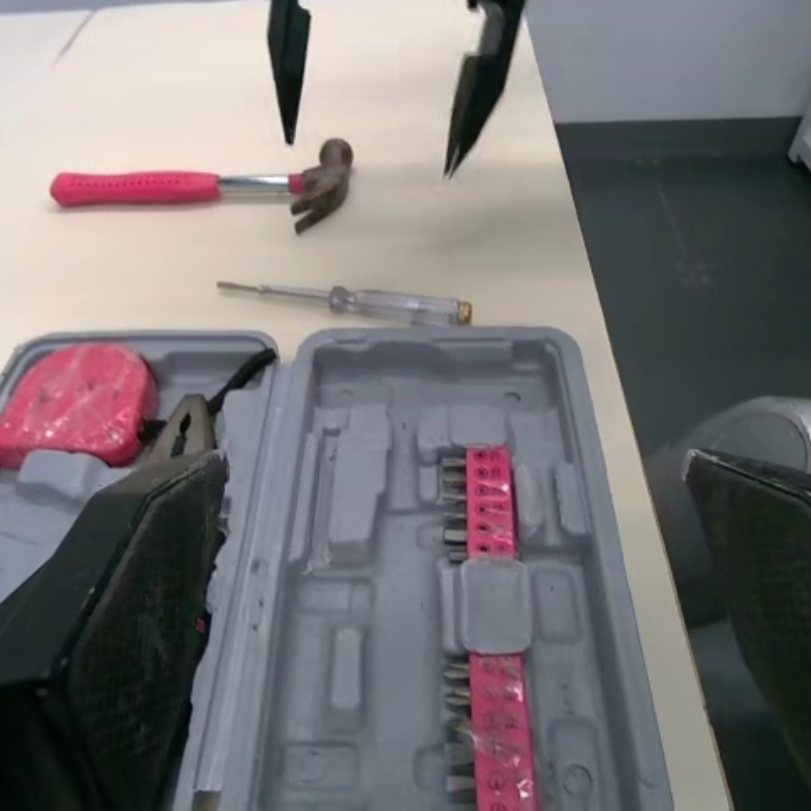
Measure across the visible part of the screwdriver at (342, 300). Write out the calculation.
True size ≈ 13.0 cm
Opposite edges: (218, 287), (470, 315)
Size in the image = √((470 - 218)² + (315 - 287)²) = 254 px
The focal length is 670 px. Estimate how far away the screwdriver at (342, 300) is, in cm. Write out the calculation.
Distance from the camera = focal length · true size / size in the image = 670 · 13.0 / 254 = 34.3 cm
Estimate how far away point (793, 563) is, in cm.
7.5
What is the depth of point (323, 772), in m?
0.188
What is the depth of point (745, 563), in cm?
8.6
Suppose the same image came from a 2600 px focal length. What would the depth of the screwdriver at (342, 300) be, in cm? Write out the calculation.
Distance from the camera = focal length · true size / size in the image = 2600 · 13.0 / 254 = 133.1 cm
